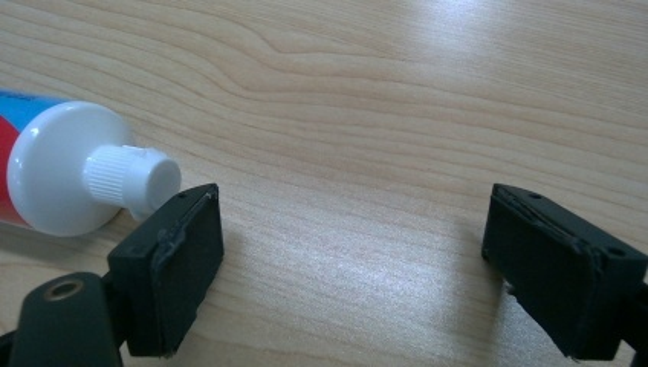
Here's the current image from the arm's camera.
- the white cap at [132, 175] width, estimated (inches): 0.6
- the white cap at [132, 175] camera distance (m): 0.083
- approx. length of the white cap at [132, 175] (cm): 2.3
